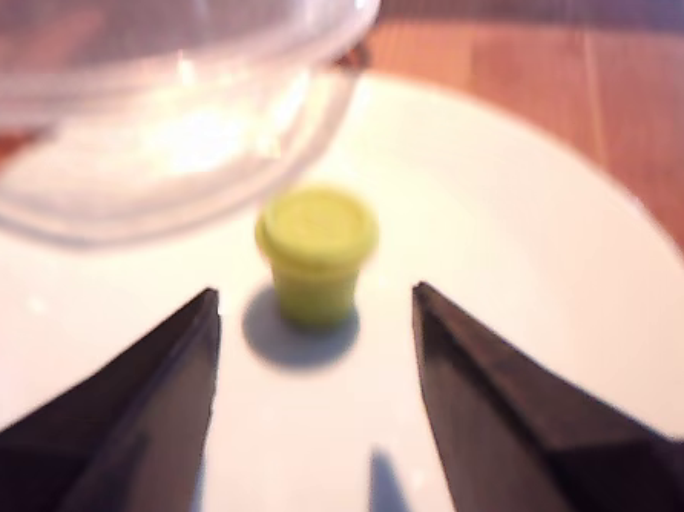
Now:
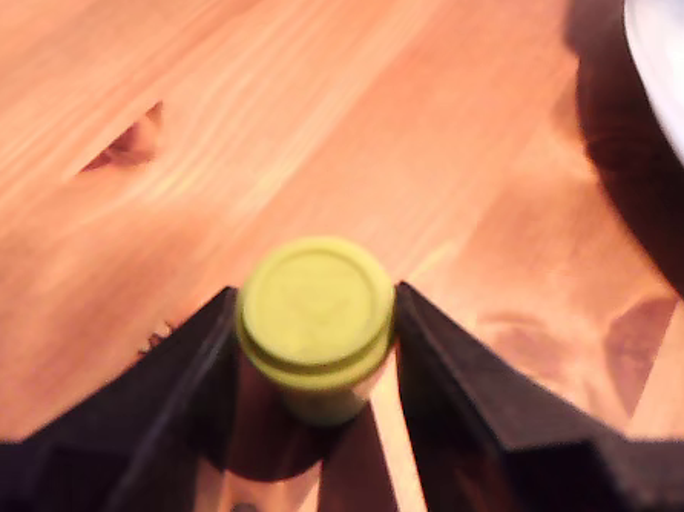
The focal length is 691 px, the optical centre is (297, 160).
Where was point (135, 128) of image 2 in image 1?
out of view
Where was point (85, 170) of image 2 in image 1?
out of view
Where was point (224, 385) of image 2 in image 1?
on the gripper
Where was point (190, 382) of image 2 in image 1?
on the gripper
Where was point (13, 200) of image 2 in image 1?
out of view
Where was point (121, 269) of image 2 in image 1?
out of view
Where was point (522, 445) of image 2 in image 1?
on the gripper
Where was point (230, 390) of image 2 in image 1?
on the gripper
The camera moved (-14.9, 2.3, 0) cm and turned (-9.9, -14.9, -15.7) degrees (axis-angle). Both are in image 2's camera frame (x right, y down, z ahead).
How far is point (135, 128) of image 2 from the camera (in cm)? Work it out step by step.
In image 1: out of view, so can't triangulate
Estimated depth: about 19.7 cm
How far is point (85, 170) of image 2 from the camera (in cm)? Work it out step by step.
In image 1: out of view, so can't triangulate
Estimated depth: about 18.7 cm
